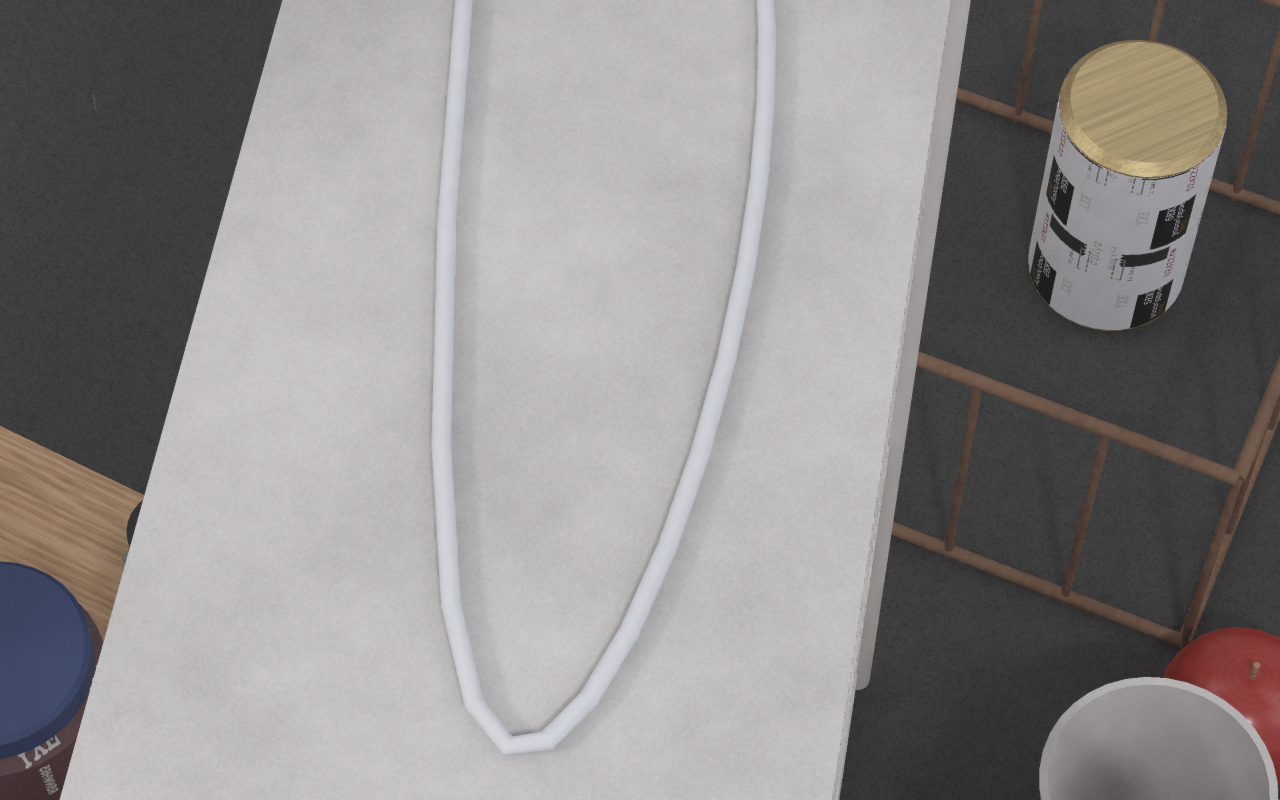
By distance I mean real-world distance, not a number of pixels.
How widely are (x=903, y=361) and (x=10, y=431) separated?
44.1 cm

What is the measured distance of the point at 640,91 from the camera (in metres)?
0.75

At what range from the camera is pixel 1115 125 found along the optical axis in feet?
4.17

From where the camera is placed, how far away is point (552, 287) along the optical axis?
723mm

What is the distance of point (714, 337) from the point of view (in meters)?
0.72

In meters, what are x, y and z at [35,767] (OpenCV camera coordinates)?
(-0.216, 0.131, 1.163)

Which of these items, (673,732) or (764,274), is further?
(764,274)

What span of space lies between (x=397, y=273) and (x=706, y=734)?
0.13 meters

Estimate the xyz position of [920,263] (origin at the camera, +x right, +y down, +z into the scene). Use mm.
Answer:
(87, -43, 1015)

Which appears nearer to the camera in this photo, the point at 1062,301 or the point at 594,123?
the point at 594,123

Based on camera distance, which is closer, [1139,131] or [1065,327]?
[1139,131]

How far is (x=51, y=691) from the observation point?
45.49 inches

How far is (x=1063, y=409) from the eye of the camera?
1.19 meters

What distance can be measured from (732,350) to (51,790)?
550 mm

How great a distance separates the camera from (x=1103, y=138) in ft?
4.16

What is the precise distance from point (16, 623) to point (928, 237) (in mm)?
377

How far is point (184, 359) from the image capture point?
713 millimetres
